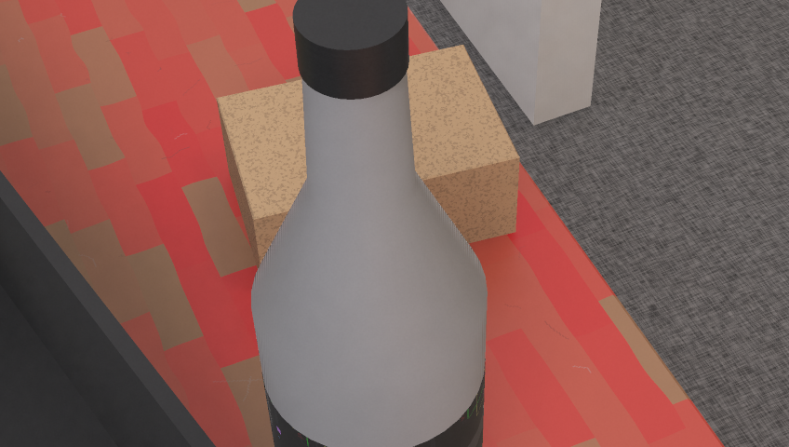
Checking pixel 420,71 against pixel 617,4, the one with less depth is pixel 420,71.
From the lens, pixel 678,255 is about 1.82 m away.
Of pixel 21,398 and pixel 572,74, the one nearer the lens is pixel 21,398.
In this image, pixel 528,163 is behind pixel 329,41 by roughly 1.59 m.
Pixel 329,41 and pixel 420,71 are 0.36 m apart.
